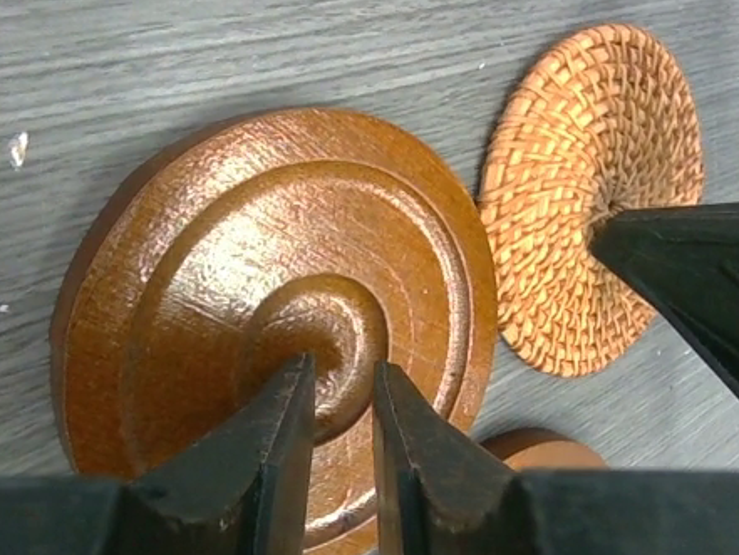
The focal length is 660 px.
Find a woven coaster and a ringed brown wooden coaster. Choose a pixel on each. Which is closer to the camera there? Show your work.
Woven coaster: at (590, 191), depth ≈ 19.4 cm
Ringed brown wooden coaster: at (196, 309), depth ≈ 12.7 cm
Comparison: 12.7 < 19.4
Closer to the camera: ringed brown wooden coaster
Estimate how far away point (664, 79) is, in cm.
20.5
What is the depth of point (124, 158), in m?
0.12
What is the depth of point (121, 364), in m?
0.12
